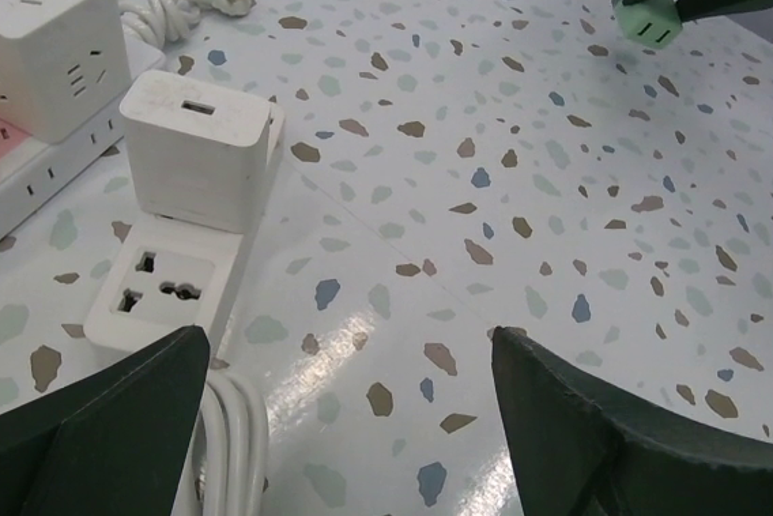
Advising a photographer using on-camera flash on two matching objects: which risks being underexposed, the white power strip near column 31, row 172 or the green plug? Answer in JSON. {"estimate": "the green plug"}
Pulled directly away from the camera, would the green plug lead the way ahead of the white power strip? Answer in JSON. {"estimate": "yes"}
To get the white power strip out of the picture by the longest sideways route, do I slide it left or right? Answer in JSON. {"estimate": "right"}
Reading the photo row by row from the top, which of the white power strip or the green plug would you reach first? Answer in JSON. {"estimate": "the green plug"}
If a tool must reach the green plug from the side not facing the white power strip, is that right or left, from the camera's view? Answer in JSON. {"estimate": "right"}
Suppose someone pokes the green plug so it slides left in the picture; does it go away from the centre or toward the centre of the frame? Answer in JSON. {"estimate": "toward the centre"}
